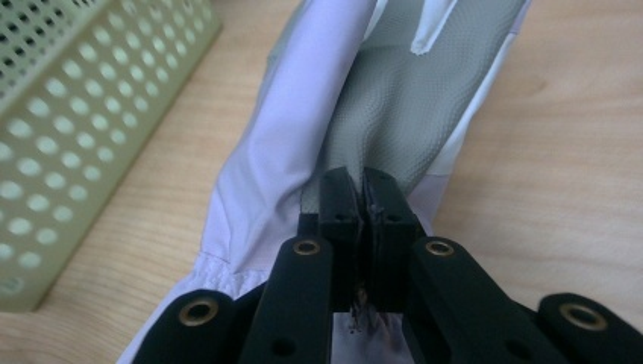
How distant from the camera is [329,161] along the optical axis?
0.126m

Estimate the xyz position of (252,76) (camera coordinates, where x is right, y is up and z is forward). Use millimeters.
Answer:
(-53, 82, 256)

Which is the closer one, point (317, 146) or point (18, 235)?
point (317, 146)

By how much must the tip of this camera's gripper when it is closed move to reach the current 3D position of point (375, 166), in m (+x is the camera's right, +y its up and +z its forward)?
(0.012, 0.013, 0.017)

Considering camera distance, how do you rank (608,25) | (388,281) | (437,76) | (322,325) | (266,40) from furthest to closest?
1. (266,40)
2. (608,25)
3. (437,76)
4. (388,281)
5. (322,325)

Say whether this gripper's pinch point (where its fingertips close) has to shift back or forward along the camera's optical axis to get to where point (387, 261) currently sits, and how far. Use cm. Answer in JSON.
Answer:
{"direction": "back", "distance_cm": 3.6}

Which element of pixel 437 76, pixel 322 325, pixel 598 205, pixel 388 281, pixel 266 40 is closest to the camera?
pixel 322 325

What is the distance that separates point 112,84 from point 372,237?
22.1cm

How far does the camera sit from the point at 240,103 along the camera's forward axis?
0.243 meters

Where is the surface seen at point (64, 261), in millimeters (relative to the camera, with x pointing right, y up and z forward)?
(-163, -51, 208)

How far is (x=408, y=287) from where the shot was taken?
0.248 feet

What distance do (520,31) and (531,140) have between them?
3.24 inches

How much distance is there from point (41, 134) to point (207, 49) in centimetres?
15.1

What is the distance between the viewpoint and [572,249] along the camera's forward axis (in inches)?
5.24

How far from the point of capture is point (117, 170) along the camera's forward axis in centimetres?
23.1

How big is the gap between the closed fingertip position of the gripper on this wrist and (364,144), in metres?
0.022

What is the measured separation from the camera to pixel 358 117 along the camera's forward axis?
4.65 inches

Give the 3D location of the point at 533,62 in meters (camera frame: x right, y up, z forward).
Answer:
(0.120, 0.067, 0.185)

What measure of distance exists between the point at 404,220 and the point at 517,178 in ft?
0.354

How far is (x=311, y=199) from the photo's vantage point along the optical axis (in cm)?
12.1

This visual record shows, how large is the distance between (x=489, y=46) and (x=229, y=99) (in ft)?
0.626

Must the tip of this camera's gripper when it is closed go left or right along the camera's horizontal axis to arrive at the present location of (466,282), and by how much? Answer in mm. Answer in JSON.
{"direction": "right", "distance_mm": 18}

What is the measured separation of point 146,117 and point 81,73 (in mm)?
52

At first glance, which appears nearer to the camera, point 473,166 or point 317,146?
point 317,146

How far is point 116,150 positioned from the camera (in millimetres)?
228

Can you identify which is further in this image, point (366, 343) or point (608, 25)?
point (608, 25)

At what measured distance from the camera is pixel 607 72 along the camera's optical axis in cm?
16.8
